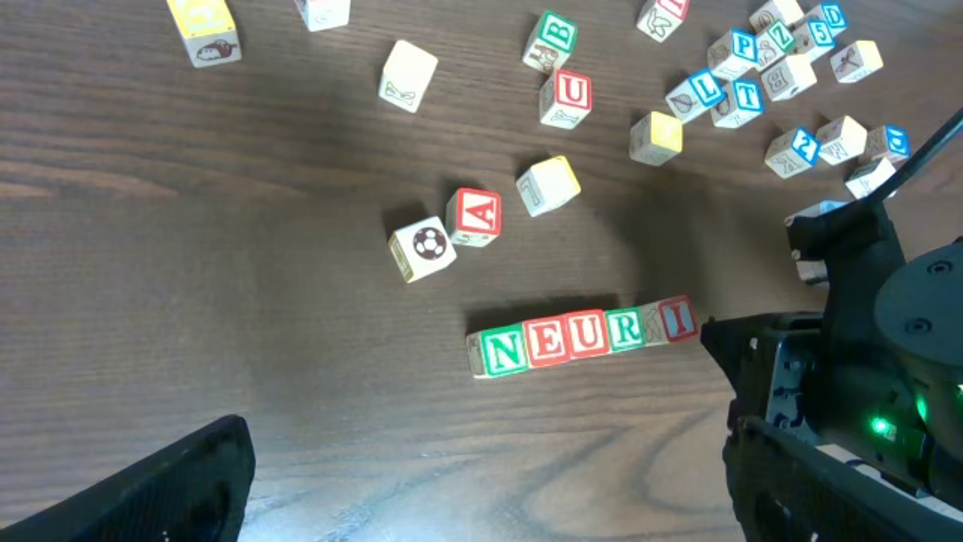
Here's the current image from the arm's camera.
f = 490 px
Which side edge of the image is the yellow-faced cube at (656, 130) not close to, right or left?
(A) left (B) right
A
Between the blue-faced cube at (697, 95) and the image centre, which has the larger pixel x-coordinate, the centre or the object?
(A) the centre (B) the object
B
